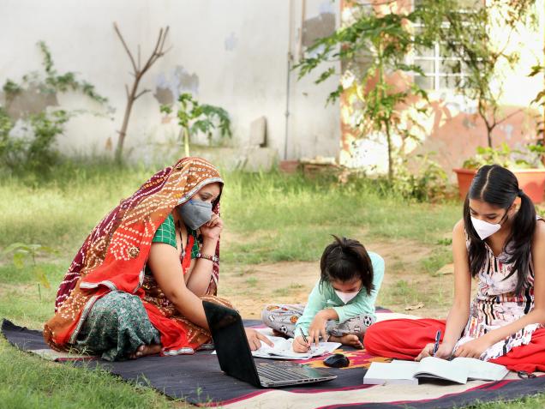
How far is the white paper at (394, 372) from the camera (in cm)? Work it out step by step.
Edges: (363, 379), (417, 379)
True size: about 23.1 cm
Size in pixels = 417 - 363 = 54 px
Focal length: about 900 px
Distance = focal length * true size / size in pixels = 900 * 23.1 / 54 = 385.0 cm
